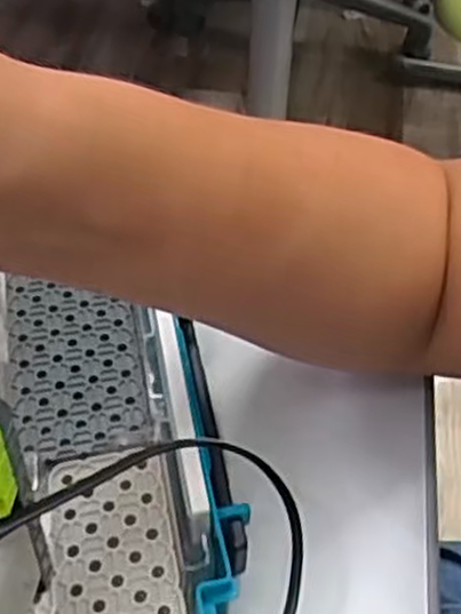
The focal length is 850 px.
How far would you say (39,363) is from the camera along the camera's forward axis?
0.346 meters

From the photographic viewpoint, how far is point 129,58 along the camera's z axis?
167.0 cm

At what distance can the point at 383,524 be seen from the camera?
1.108 feet

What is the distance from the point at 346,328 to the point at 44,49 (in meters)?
1.426

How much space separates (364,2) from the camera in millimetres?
1404

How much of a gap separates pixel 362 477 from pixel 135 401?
0.313ft

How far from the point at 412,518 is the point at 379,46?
1.331 m

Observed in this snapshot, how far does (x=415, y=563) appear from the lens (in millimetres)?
330

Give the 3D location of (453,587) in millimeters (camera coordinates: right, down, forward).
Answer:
(125, 155, 483)

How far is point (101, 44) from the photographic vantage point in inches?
63.78

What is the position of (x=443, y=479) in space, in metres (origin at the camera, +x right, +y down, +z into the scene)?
(0.246, 0.197, 0.988)

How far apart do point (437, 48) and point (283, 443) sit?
1.227 metres

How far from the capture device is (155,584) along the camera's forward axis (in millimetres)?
281

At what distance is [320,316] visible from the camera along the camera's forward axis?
289mm

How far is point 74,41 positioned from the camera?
1.592 meters

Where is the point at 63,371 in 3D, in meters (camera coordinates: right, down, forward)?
(-0.065, 0.024, 0.345)
